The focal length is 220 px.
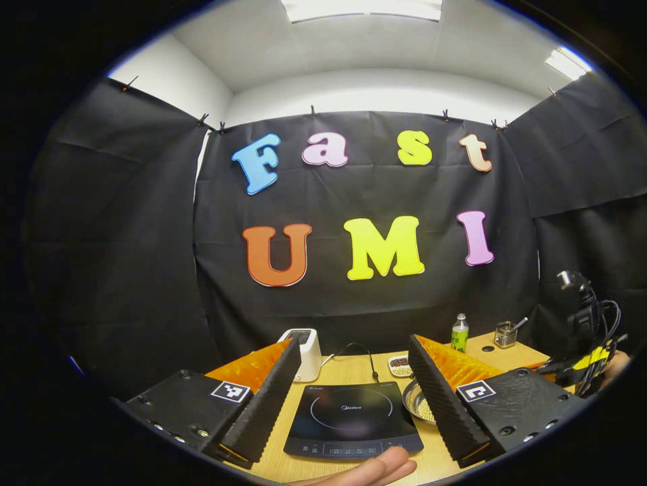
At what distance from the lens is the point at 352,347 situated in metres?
0.844

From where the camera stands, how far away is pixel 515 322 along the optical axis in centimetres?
65.4

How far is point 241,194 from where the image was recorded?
961 millimetres

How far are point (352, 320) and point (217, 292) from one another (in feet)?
2.065

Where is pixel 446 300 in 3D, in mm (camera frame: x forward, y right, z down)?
(813, 539, 295)

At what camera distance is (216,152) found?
3.259 ft

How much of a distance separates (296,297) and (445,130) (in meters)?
1.286

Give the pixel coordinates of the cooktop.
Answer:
[351, 418]

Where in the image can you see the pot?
(416,403)

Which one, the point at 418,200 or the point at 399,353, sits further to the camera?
the point at 418,200

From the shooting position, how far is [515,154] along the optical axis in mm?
809

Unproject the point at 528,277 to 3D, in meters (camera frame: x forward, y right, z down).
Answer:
(0.717, 1.041, 0.203)

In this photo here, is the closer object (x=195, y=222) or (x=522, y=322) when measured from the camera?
(x=522, y=322)

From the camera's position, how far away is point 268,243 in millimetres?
928

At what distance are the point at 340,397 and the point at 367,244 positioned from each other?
676mm

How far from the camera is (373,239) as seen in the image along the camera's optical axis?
903 mm

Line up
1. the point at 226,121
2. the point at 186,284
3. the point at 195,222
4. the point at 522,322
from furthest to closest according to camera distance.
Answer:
the point at 226,121 → the point at 195,222 → the point at 186,284 → the point at 522,322

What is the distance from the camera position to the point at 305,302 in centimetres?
89.4

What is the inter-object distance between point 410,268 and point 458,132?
0.959m
